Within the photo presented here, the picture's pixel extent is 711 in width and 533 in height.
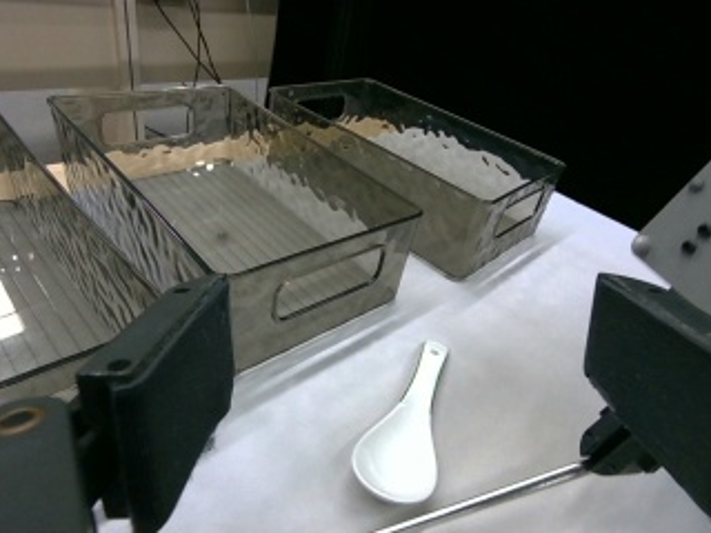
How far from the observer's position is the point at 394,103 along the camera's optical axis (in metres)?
0.563

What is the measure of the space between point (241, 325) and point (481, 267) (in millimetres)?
236

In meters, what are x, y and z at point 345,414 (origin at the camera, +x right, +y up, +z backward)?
(-0.005, -0.083, -0.272)

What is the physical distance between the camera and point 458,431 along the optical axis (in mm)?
275

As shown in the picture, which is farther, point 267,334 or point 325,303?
point 325,303

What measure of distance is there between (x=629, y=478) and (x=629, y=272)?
0.832 ft

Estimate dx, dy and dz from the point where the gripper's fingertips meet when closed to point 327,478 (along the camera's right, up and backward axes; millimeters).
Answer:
(-27, -98, -126)

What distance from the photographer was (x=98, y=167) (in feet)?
1.052

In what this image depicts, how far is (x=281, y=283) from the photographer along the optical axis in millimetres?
260

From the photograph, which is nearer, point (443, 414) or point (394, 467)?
point (394, 467)

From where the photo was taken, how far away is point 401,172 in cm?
39.4

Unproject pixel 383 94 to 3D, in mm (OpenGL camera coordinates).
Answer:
(33, 204, -570)

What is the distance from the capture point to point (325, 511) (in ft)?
0.739

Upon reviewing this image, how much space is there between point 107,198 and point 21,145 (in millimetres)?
57

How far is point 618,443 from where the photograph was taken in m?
0.218

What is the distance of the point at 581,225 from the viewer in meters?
0.528

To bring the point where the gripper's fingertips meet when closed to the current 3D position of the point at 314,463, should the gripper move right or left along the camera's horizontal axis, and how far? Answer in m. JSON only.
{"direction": "left", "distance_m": 0.034}

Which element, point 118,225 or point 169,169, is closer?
point 118,225

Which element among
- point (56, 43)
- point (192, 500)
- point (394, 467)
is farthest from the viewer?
point (56, 43)

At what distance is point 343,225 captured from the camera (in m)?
0.390

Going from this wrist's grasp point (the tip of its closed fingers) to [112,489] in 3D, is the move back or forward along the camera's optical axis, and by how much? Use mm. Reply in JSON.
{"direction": "back", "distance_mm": 46}

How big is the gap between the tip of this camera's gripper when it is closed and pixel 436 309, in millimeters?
255

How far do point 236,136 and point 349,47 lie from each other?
108.6cm

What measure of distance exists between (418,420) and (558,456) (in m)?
0.086

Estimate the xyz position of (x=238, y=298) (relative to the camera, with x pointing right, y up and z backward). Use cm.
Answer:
(-5.8, -1.6, -24.5)

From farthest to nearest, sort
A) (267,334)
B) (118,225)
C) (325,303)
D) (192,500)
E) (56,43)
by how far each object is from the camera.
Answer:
(56,43) > (118,225) > (325,303) > (267,334) > (192,500)

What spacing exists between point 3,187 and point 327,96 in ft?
1.044
